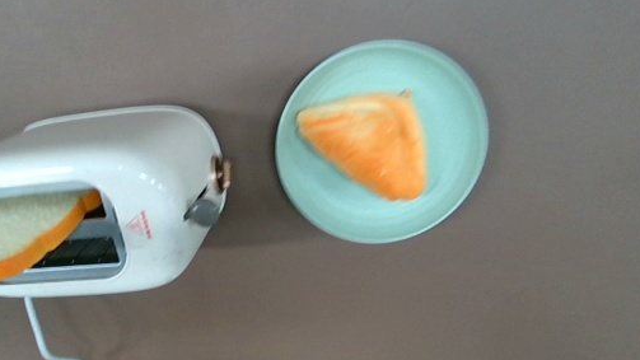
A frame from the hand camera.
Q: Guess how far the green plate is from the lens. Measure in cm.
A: 45.5 centimetres
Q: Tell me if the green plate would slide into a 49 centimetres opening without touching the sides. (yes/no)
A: yes
